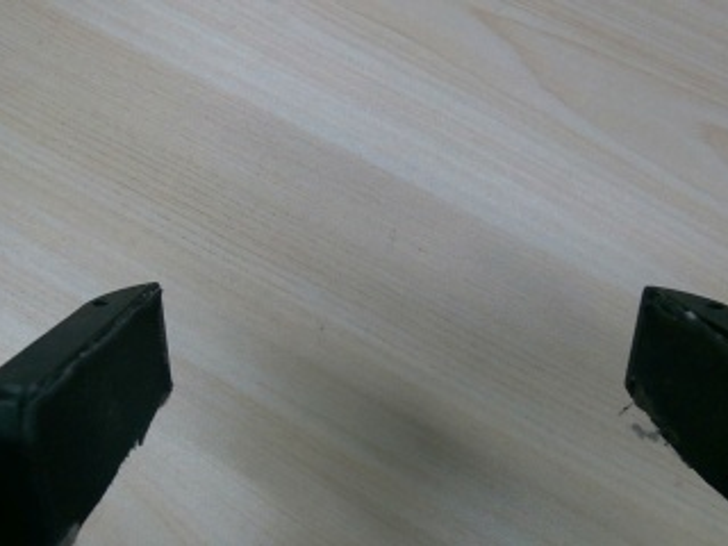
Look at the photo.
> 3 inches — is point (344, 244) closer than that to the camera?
No.
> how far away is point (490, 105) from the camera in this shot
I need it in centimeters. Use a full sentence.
The z-distance from the camera to point (490, 105) is 16.7 centimeters.
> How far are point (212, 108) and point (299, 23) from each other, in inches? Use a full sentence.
Measured in 3D, the distance from point (212, 108) to point (299, 23) is 1.7 inches.
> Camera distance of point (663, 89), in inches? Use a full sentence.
The depth of point (663, 89) is 6.7 inches.
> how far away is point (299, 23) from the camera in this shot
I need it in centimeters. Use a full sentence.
The distance from the camera to point (299, 23) is 17.1 centimeters.
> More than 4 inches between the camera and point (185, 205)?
Yes.
